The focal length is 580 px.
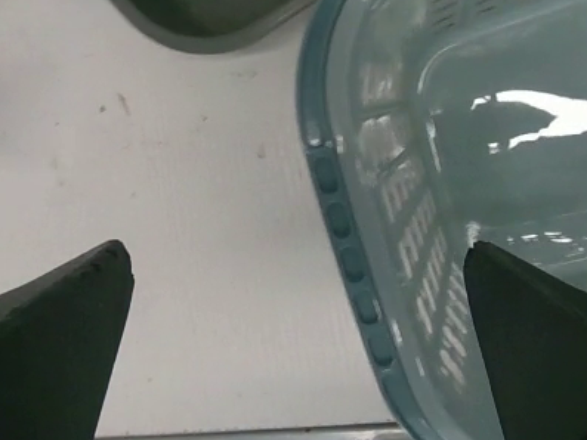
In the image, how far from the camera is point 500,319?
12.7 cm

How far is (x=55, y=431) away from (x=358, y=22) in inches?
5.26

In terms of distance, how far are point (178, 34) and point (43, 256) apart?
0.672ft

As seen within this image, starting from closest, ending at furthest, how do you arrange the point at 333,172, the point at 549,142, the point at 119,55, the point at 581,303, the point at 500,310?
the point at 581,303
the point at 500,310
the point at 333,172
the point at 549,142
the point at 119,55

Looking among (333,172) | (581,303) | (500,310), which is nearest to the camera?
(581,303)

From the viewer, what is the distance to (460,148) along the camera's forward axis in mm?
338

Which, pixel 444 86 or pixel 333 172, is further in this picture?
pixel 444 86

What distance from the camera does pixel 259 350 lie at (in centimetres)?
39.1

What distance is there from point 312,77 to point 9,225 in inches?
12.66

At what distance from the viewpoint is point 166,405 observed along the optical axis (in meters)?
0.414

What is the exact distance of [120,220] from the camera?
39.5 centimetres

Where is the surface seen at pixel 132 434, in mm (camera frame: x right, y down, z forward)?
(-117, 155, 426)

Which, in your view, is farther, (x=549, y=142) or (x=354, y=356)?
(x=354, y=356)

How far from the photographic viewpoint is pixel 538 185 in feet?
1.091

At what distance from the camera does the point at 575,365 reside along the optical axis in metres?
0.092

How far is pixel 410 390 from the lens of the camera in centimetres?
19.1

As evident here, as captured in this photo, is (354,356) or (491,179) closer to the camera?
(491,179)

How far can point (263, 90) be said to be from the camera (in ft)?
1.170

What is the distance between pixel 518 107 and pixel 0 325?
305 mm

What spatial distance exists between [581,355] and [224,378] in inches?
13.21

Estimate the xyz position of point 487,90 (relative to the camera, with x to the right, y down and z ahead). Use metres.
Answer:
(0.113, -0.075, 0.328)

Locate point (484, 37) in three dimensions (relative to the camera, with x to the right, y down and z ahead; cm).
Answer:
(11.0, -10.6, 32.4)

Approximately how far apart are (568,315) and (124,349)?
36.6 cm
